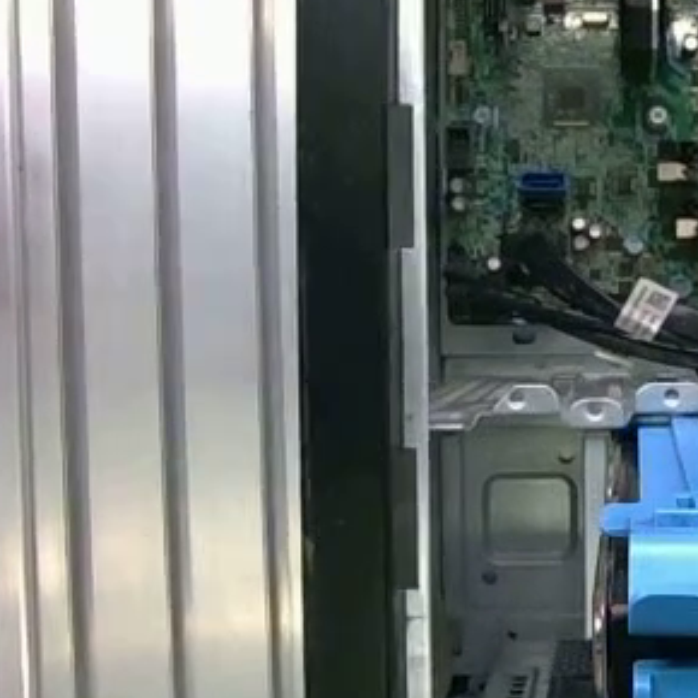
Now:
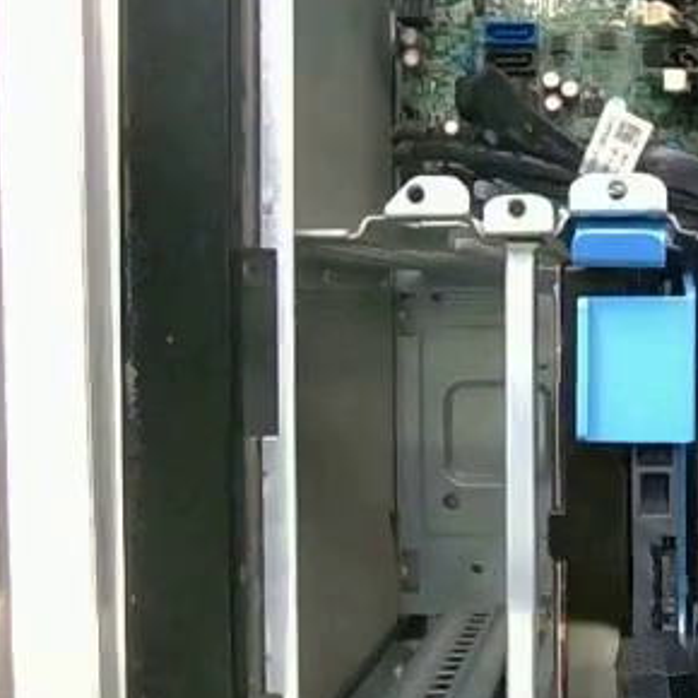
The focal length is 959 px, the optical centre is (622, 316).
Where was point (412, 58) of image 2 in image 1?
[459, 204]
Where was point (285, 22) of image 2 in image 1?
[419, 268]
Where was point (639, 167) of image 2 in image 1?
[665, 325]
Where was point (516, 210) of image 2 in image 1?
[594, 410]
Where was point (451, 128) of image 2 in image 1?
[493, 265]
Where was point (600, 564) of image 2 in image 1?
hidden
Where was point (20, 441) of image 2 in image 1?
[102, 528]
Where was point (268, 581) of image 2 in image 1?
out of view
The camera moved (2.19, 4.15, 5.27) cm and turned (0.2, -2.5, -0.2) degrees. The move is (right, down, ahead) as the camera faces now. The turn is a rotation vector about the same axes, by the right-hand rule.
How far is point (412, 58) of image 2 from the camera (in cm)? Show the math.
In image 1: (459, 204)
Lens distortion: small
With the camera's turn undone = (459, 204) rotated by (-0.2, 2.5, 0.2) degrees = (502, 208)
Parallax in y = 208 − 58 = 150 px
Pixels from centre = 208 − 316 = -108 px
Depth = (focal length × move down − pixels from centre × move ahead) / parallax = (959 × 4.15 − (-108) × 5.27) / 150 = (3979.85 − (-569.16)) / 150 = 4549.01 / 150 = 30.3 cm
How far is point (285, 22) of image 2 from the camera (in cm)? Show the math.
In image 1: (419, 268)
Lens distortion: small
With the camera's turn undone = (419, 268) rotated by (-0.2, 2.5, 0.2) degrees = (463, 271)
Parallax in y = 271 − 22 = 249 px
Pixels from centre = 271 − 316 = -45 px
Depth = (focal length × move down − pixels from centre × move ahead) / parallax = (959 × 4.15 − (-45) × 5.27) / 249 = (3979.85 − (-237.15)) / 249 = 4217 / 249 = 16.9 cm
